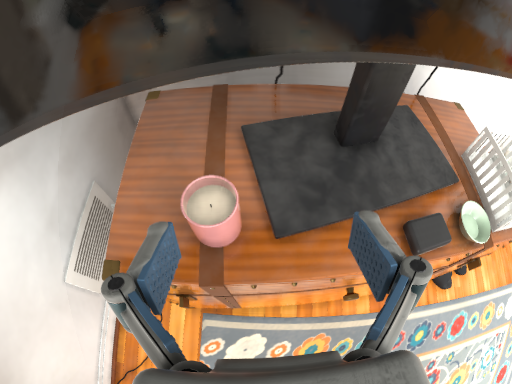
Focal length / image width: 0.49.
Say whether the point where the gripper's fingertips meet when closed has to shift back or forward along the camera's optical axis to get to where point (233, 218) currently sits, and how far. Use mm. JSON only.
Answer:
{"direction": "forward", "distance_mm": 176}

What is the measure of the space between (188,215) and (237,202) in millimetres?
69

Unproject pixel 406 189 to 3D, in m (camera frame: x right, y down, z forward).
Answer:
(0.271, -0.005, 0.400)

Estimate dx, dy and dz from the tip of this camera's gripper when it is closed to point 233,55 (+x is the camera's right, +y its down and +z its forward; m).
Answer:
(-0.023, -0.135, 0.052)

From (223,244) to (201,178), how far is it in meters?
0.10

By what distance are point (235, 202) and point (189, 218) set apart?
66mm

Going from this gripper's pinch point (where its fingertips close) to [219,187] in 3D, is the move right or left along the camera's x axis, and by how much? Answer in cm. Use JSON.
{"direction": "left", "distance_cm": 5.5}

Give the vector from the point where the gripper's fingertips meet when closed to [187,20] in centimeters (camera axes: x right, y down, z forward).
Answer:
(-5.4, -14.7, 1.4)

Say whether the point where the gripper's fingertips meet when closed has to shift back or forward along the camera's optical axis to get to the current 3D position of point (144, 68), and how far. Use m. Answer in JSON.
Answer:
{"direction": "forward", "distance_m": 0.037}

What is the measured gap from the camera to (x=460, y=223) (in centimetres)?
36.7

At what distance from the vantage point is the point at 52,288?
47.9 centimetres

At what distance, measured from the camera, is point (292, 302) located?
0.71 metres

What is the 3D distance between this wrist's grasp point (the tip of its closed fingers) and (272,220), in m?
0.24

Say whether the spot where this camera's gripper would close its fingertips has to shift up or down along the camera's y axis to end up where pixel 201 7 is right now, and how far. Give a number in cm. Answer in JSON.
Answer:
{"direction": "up", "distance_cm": 15.4}

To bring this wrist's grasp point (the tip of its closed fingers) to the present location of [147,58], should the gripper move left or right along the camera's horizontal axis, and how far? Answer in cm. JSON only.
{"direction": "left", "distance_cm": 8.9}

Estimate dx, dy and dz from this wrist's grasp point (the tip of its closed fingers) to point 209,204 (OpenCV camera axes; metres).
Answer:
(-0.066, -0.007, 0.196)

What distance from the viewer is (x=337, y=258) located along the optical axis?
1.164 ft

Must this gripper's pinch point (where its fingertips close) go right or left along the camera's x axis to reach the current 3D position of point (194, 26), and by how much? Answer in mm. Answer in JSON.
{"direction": "left", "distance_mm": 50}

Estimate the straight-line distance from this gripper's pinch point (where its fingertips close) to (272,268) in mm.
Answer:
231

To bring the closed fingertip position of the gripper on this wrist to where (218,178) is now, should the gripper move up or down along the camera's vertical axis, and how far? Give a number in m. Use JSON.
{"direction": "up", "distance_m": 0.041}
